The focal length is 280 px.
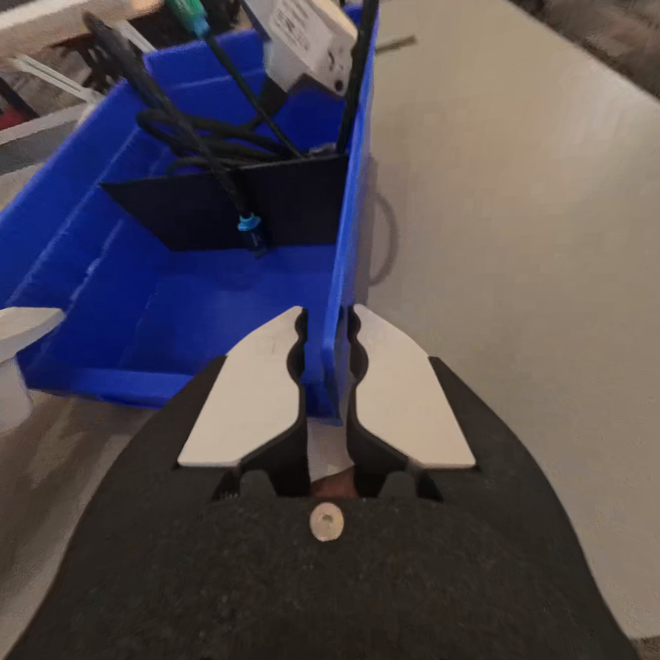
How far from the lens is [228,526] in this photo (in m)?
0.048

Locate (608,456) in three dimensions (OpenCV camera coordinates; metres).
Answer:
(0.141, 0.064, 0.140)

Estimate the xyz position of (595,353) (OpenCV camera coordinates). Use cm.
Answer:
(15.6, 1.4, 16.2)

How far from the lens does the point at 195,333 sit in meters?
0.224

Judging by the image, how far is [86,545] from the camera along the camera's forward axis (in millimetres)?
49

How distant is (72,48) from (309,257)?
3407 millimetres

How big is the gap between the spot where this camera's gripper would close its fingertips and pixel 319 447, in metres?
0.085

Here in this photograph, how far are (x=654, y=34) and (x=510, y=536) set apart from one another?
2.478 m

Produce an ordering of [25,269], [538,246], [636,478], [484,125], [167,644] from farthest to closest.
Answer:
1. [484,125]
2. [538,246]
3. [25,269]
4. [636,478]
5. [167,644]

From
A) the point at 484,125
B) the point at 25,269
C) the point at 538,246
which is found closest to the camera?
the point at 25,269

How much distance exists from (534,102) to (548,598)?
0.392 m

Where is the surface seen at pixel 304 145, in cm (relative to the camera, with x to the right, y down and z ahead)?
(-2.7, -19.0, 28.5)

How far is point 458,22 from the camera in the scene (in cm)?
38.0

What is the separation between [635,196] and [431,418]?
0.268 m

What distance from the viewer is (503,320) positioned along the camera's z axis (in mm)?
182

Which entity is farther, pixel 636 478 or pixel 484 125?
pixel 484 125

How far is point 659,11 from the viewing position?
1.412 metres

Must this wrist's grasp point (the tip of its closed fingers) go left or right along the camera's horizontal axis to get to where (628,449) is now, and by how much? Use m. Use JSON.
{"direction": "right", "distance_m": 0.151}

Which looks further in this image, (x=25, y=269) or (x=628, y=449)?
(x=25, y=269)

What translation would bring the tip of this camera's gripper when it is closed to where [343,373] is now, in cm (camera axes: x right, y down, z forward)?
(0.8, 3.4, 1.0)

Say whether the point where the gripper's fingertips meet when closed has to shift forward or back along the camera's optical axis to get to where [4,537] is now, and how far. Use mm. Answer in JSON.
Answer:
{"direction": "forward", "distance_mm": 38}

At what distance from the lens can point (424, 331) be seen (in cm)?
18.9

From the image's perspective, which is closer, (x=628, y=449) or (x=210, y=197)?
(x=628, y=449)

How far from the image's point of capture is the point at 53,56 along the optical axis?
10.568 ft

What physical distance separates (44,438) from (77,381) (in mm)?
100

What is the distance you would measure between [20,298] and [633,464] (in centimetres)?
35.2

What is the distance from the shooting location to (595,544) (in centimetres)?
12.7
